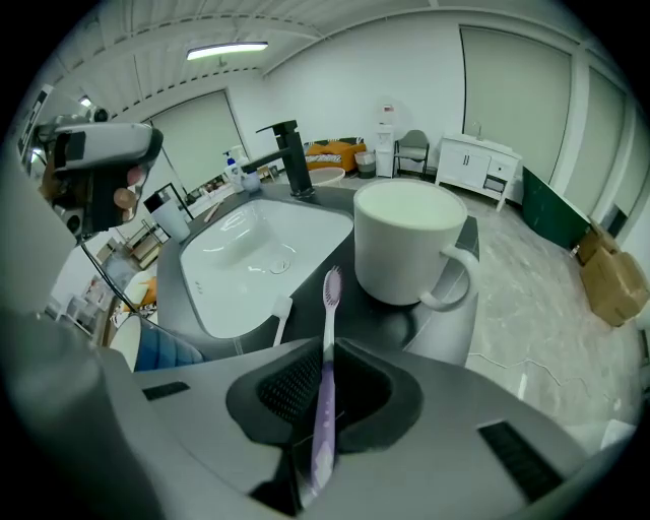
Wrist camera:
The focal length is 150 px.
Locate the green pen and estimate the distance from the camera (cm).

Not in view.

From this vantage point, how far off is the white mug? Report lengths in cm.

9.1

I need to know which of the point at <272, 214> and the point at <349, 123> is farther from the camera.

point at <349, 123>

